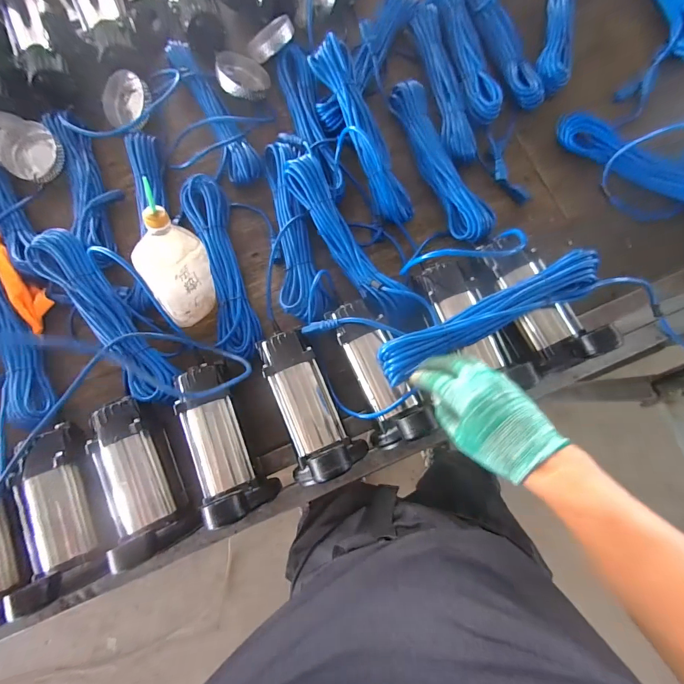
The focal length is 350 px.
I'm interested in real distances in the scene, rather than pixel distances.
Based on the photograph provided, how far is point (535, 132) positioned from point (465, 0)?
0.312m

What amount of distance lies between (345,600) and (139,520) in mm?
376

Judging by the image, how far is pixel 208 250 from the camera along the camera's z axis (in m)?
0.634

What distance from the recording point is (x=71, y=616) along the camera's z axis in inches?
52.01

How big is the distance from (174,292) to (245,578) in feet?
3.850

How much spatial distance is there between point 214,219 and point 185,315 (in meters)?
0.200

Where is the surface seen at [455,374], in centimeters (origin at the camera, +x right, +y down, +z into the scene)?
(12.3, 3.6, 37.4)

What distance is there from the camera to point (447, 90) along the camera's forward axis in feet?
2.234

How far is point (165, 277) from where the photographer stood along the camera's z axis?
0.511m

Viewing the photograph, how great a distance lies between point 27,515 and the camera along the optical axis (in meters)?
0.511

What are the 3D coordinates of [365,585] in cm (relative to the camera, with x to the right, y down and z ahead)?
(2.1, 21.6, 30.6)

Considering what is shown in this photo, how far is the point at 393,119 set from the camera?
2.275 feet

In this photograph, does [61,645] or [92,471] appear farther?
[61,645]

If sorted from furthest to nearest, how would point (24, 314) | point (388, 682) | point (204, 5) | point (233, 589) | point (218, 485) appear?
point (233, 589) → point (204, 5) → point (24, 314) → point (218, 485) → point (388, 682)

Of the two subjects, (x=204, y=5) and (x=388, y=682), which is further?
(x=204, y=5)

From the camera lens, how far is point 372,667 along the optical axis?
0.722 feet

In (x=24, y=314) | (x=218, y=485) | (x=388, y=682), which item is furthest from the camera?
(x=24, y=314)

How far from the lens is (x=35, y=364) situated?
0.595 m

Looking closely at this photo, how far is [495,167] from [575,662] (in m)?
0.698

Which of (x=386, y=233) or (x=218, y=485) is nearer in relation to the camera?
(x=218, y=485)

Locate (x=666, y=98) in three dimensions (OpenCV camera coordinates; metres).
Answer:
(0.700, -0.524, 0.746)

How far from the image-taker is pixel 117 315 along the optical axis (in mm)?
592

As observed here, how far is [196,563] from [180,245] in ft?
4.147
